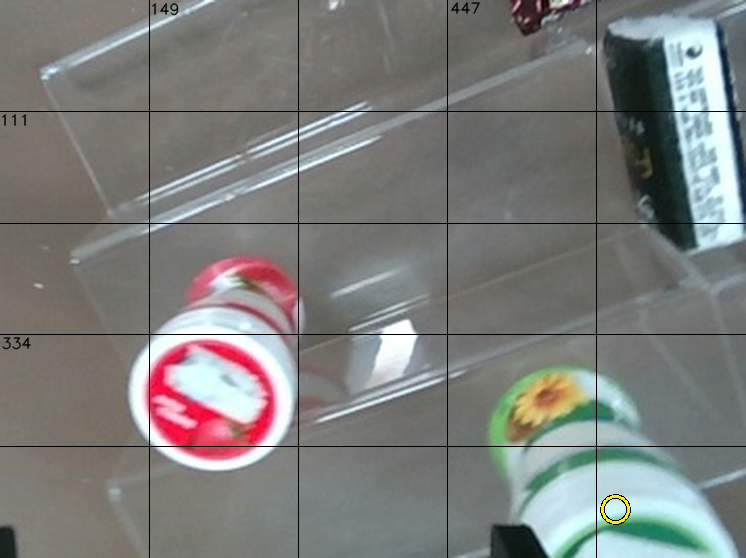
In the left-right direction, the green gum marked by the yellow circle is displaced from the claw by 8.7 centimeters to the right.
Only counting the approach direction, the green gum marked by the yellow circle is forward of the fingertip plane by 4.5 centimeters.
